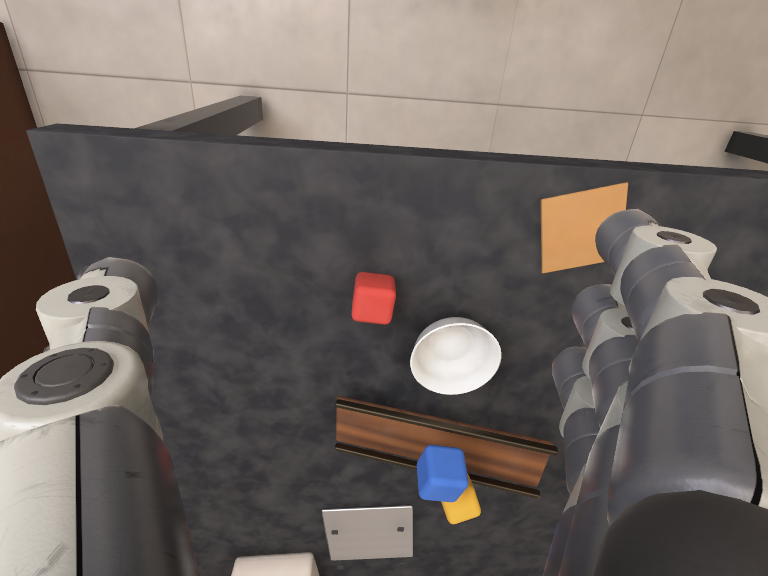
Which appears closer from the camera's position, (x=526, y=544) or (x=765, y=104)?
(x=526, y=544)

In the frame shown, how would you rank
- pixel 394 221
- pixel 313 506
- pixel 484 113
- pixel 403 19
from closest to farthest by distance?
1. pixel 394 221
2. pixel 313 506
3. pixel 403 19
4. pixel 484 113

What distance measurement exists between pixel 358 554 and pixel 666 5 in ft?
4.713

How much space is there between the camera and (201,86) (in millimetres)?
1059

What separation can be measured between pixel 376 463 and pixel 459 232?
0.436m

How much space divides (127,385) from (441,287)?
46.9 centimetres

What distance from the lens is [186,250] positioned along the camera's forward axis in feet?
1.659

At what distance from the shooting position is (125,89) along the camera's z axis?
3.473ft

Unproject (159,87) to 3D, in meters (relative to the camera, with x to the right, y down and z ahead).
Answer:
(-0.577, -0.515, 1.058)

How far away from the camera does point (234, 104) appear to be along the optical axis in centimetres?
90.3

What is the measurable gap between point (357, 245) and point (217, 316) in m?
0.217

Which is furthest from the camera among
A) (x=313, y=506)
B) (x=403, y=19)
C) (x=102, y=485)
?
(x=403, y=19)

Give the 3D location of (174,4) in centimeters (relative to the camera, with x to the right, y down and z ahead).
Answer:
(-49.5, -67.0, 97.3)

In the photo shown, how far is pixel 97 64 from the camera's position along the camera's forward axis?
40.54 inches

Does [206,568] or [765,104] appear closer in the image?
[206,568]

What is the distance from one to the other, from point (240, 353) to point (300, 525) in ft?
1.382

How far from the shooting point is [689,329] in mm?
75

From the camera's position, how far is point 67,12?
38.41 inches

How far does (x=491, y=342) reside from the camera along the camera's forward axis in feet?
1.799

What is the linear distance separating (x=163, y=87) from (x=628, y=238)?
1236 mm

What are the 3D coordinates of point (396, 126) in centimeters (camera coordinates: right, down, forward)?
(3.4, -43.8, 111.9)

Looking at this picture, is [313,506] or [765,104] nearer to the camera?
[313,506]

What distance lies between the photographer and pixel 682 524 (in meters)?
0.043
